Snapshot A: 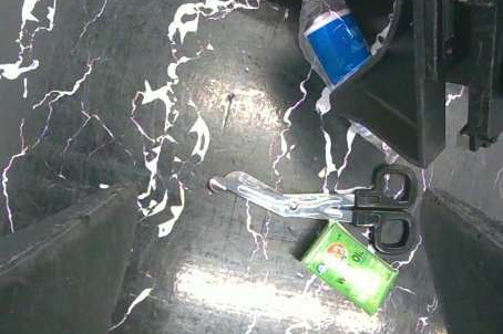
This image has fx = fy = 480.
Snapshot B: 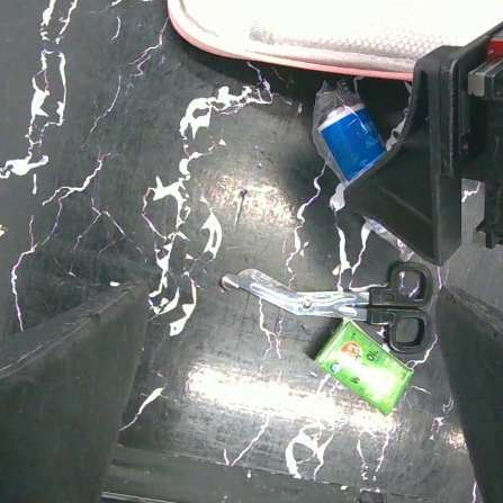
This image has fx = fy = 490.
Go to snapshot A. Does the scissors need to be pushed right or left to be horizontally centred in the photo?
left

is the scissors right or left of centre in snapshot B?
right

